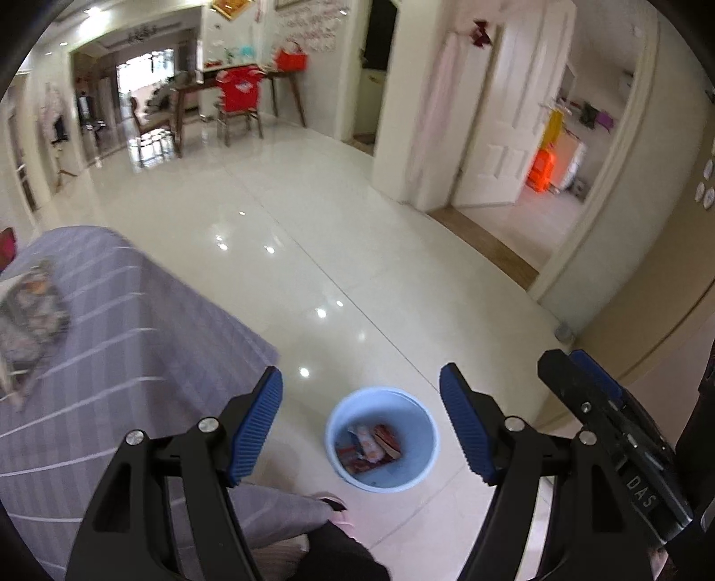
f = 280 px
- Range to the spot at pixel (284, 334), in cm? Tell me briefly.
- I'd estimate 95.0 cm.
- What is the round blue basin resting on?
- The shiny tiled floor
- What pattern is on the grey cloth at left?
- Pale stripes
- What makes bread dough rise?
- Yeast
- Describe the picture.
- A gripper is held above a glossy tiled floor with a round blue basin on it, beside a striped grey cloth, with open doorways and a table with chairs in the background.
